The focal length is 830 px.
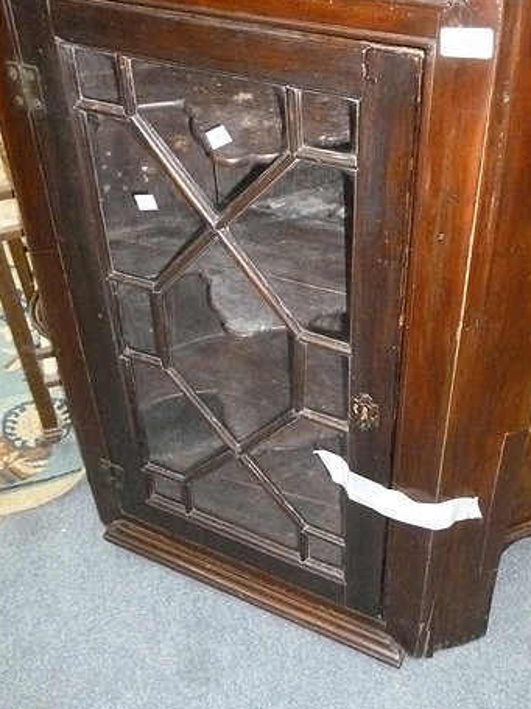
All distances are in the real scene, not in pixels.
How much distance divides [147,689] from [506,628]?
1.72ft

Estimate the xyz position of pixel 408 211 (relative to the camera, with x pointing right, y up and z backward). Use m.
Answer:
(0.13, 0.13, -0.73)

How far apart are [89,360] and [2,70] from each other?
0.39 m

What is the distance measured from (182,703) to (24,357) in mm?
593

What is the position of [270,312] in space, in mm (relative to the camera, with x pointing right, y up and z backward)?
(6, 49, -960)

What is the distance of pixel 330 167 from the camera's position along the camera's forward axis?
0.76m

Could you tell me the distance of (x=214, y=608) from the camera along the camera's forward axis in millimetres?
1282

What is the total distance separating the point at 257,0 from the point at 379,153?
0.16m

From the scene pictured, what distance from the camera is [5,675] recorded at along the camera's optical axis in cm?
122

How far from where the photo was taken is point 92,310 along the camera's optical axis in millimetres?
1035

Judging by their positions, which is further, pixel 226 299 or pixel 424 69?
pixel 226 299

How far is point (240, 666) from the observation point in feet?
3.98

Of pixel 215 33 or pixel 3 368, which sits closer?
pixel 215 33

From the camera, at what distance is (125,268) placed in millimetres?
985

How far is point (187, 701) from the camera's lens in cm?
118

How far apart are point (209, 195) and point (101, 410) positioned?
1.35ft

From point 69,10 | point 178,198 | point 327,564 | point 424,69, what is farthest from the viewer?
point 327,564

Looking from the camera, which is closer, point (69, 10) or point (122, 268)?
point (69, 10)

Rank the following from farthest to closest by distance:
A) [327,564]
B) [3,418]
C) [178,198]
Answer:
1. [3,418]
2. [327,564]
3. [178,198]

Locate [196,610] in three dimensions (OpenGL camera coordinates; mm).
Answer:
(-103, -385, -1282)

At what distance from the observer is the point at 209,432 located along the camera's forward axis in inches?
44.0

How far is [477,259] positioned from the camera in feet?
2.41

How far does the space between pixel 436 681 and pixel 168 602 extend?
1.35 feet
